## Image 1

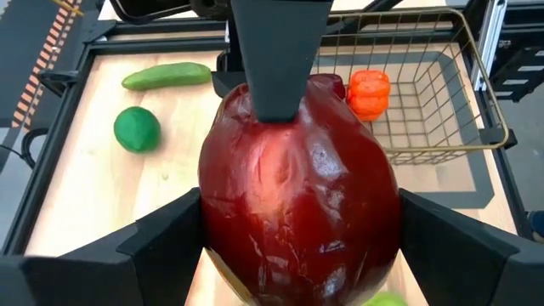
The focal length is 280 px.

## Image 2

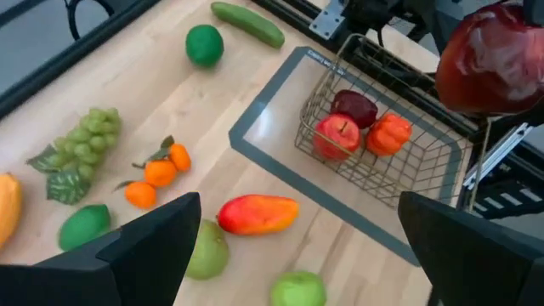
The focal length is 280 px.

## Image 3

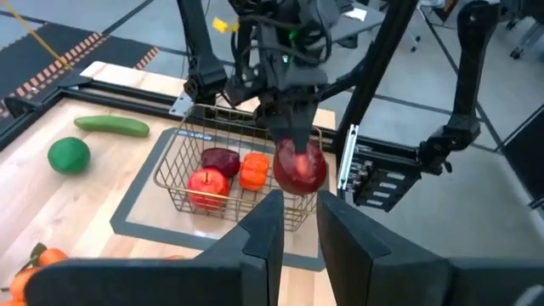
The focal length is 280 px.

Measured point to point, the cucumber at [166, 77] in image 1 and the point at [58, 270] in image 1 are 50.8cm apart.
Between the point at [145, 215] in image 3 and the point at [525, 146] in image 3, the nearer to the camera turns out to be the point at [145, 215] in image 3.
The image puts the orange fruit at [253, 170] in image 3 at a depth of 55.5cm.
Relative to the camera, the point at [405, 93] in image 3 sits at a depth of 266.3cm.
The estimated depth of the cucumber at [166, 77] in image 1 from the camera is 49.6cm.
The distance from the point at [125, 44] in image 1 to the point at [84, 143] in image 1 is 21.7cm.
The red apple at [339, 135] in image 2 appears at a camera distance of 44.7cm.
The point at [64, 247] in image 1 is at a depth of 41.3cm.
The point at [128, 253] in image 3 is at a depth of 47.5cm.
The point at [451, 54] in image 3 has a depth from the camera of 347.8cm.
